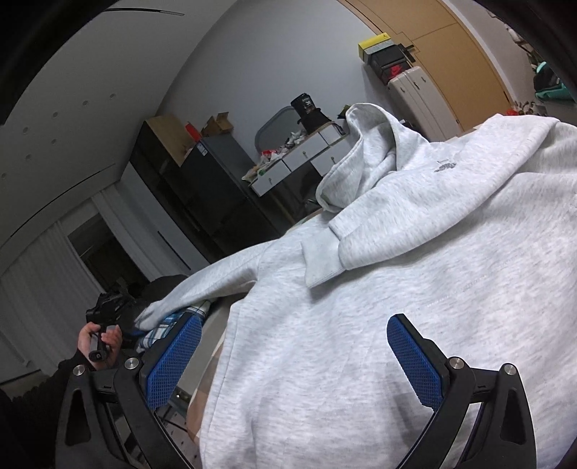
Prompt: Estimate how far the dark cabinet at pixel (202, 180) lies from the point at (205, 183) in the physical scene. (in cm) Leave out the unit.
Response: 4.5

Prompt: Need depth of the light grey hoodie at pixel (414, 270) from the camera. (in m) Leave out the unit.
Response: 0.183

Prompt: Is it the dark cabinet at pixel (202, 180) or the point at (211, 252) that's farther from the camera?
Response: point at (211, 252)

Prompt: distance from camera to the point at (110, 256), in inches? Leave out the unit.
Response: 122.3

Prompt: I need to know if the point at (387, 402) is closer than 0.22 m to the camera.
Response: Yes.

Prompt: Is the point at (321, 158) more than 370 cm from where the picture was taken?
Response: No.

